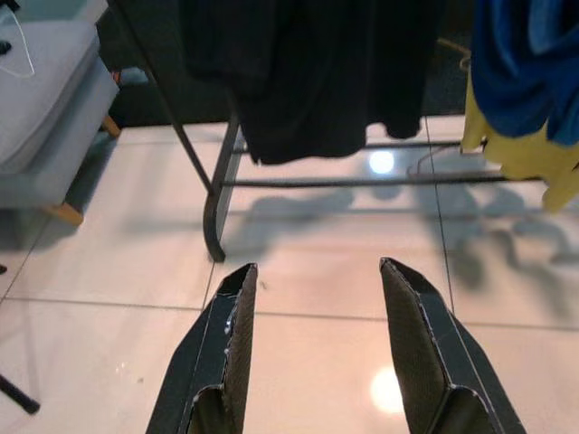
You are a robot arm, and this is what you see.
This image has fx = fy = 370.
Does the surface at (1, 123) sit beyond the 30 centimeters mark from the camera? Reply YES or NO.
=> YES.
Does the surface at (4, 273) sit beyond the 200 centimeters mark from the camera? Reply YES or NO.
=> NO.
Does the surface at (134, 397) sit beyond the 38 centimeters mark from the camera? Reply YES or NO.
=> YES.
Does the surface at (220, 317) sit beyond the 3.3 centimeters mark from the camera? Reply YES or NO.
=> YES.
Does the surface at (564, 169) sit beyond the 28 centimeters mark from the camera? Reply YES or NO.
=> YES.
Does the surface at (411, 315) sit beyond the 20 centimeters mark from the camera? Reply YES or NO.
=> NO.
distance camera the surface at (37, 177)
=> About 82 centimeters.
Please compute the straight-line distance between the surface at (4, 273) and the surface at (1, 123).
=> About 43 centimeters.
